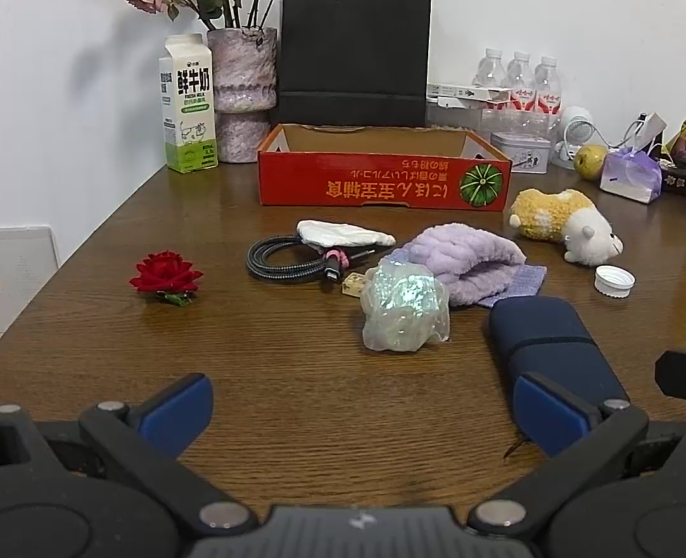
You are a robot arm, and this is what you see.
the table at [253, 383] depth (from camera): 30 centimetres
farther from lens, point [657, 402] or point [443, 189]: point [443, 189]
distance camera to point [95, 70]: 82 centimetres
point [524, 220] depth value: 51 centimetres
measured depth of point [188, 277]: 39 centimetres
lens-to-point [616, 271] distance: 42 centimetres
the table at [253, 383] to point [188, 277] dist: 13 centimetres
